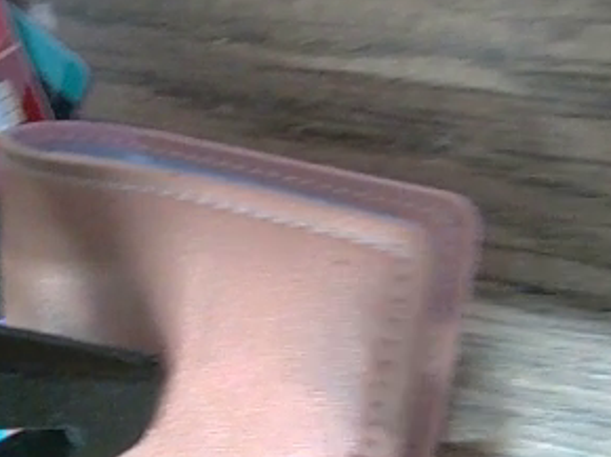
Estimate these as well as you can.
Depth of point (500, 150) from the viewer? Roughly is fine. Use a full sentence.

Point (500, 150) appears at a camera distance of 115 mm.

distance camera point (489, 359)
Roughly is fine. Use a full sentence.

Point (489, 359) appears at a camera distance of 122 mm.

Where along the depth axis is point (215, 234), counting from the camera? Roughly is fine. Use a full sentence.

The camera depth at point (215, 234) is 113 mm.

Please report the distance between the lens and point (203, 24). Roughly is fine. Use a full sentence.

In camera coordinates, point (203, 24) has a depth of 132 mm.

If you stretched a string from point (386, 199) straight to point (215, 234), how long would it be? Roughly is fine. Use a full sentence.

The direct distance between point (386, 199) and point (215, 234) works out to 24 mm.

